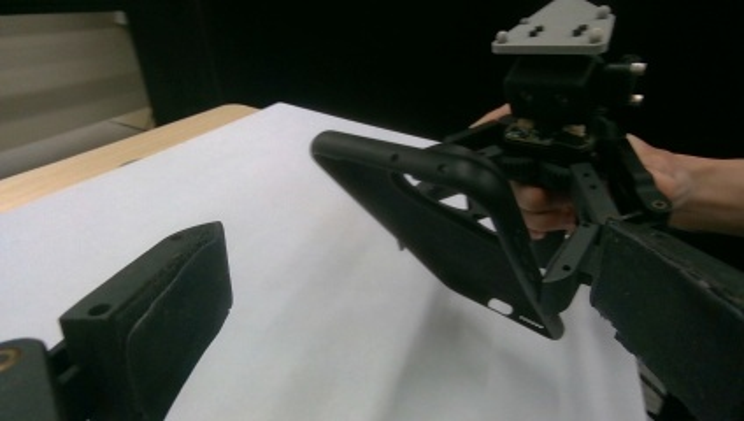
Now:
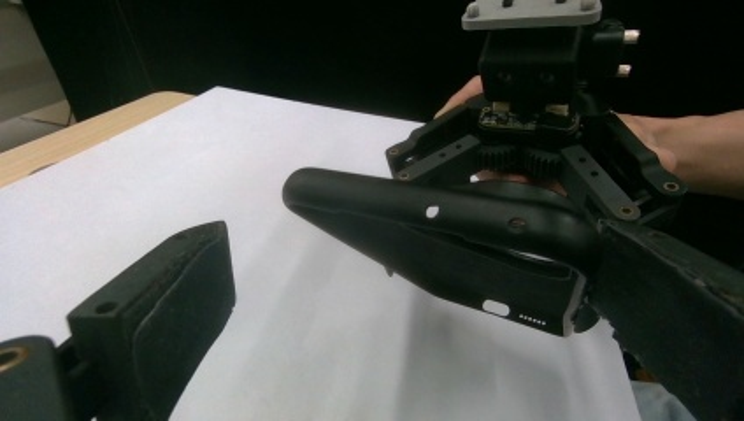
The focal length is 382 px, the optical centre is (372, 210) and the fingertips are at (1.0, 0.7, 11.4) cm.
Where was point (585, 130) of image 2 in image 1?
[601, 153]
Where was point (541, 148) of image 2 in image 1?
[554, 162]
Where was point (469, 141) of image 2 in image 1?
[492, 150]
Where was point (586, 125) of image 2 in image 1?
[603, 149]
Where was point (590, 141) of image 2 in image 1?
[606, 165]
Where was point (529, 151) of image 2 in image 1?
[543, 165]
